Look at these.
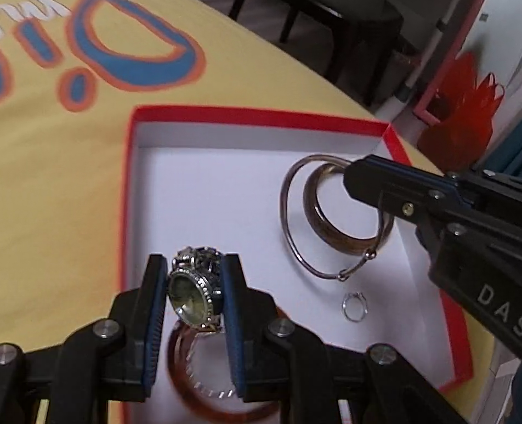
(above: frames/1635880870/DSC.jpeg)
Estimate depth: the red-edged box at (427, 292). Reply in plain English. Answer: Somewhere near 0.218 m.
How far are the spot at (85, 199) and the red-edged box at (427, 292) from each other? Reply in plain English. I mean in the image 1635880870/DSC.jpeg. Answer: Close to 0.241 m.
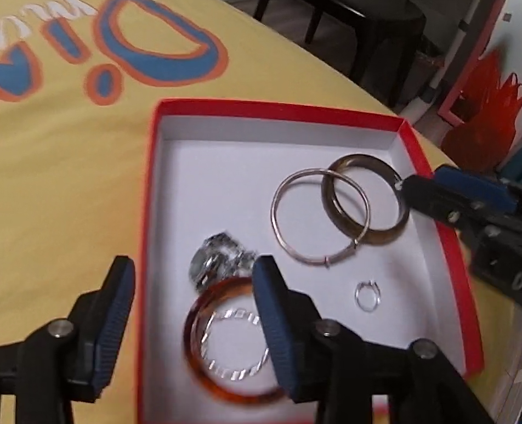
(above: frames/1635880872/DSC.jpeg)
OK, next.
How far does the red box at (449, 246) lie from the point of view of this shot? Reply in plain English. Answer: The depth is 0.210 m.
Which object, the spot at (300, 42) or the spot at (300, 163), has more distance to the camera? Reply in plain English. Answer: The spot at (300, 42) is more distant.
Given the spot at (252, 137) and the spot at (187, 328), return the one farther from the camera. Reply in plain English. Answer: The spot at (252, 137) sits farther back.
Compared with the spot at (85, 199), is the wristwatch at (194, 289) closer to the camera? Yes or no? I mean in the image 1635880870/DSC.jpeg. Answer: yes
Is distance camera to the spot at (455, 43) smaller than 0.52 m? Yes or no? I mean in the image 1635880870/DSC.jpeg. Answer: no
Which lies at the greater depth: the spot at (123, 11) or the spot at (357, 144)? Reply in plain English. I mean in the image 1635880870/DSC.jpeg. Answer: It's the spot at (123, 11).
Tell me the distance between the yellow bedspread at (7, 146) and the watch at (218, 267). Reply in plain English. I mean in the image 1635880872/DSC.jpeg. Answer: Looks like 0.183 m.
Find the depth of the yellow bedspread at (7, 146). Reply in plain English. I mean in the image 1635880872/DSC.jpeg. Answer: Approximately 0.197 m.
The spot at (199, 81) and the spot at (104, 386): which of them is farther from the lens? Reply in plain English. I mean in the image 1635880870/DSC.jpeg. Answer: The farther one is the spot at (199, 81).
